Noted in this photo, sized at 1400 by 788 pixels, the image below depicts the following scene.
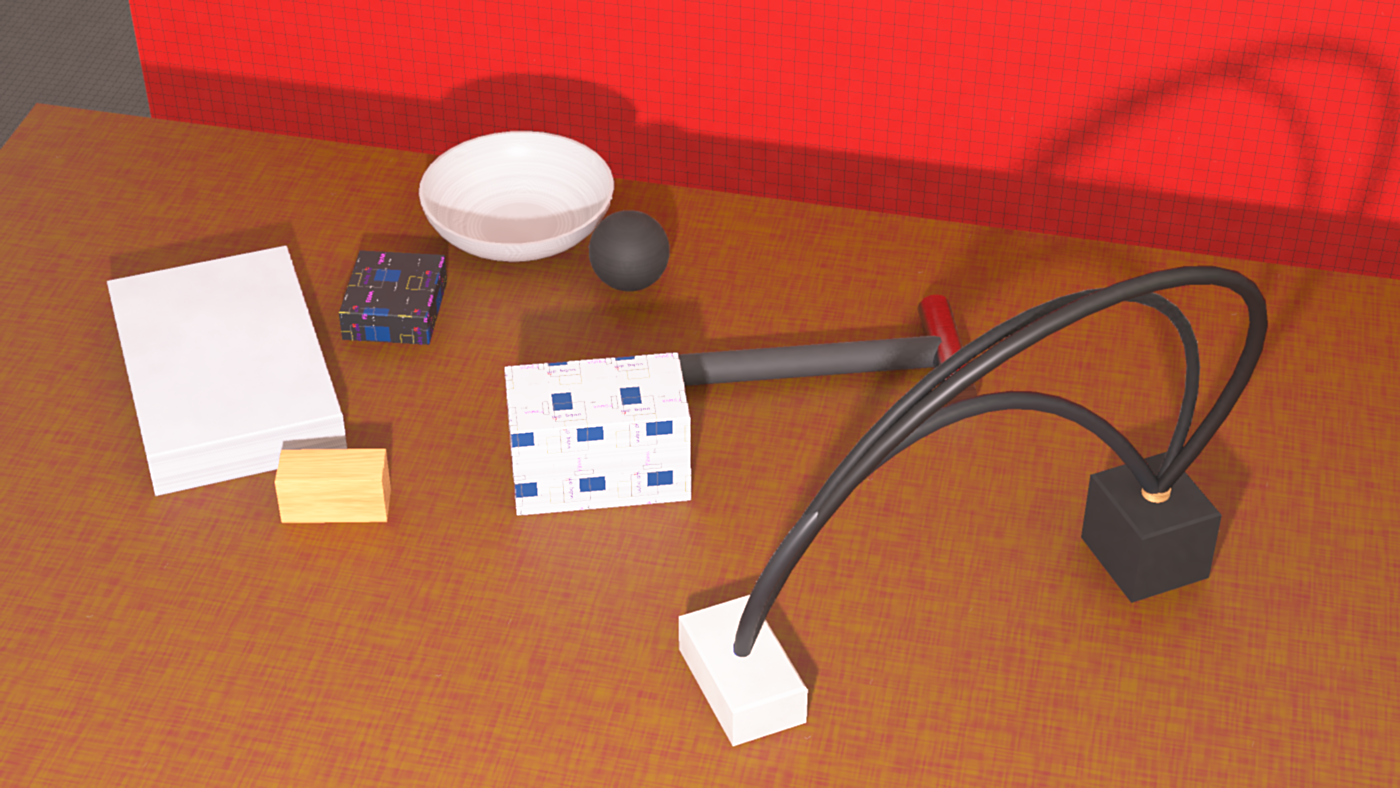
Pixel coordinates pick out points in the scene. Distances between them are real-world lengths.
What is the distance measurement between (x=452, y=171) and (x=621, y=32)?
29.9 cm

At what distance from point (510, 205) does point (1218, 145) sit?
2.182ft

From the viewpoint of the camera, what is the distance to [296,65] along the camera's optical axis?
2313mm

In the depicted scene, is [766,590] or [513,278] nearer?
[766,590]

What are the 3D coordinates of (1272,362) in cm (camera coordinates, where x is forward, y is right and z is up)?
(183.7, 45.7, 2.5)

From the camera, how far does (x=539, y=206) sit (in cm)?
199.0

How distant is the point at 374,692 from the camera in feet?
5.174

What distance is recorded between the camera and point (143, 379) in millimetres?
1762

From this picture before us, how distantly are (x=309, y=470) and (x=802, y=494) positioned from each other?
365 millimetres

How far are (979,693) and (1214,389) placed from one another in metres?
0.382

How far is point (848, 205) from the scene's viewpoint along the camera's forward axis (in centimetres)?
227.6

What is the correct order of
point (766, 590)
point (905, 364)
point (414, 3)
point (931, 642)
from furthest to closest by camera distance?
1. point (414, 3)
2. point (905, 364)
3. point (931, 642)
4. point (766, 590)

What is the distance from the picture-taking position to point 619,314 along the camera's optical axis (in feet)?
6.183

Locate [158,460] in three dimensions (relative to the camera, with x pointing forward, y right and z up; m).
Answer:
(1.703, -0.400, -0.049)

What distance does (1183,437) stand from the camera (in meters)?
1.597

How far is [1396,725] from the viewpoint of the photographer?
1553mm

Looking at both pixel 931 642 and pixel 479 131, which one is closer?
pixel 931 642

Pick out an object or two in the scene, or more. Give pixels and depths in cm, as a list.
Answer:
- box [393,297]: 185.5 cm
- bowl [516,195]: 200.1 cm
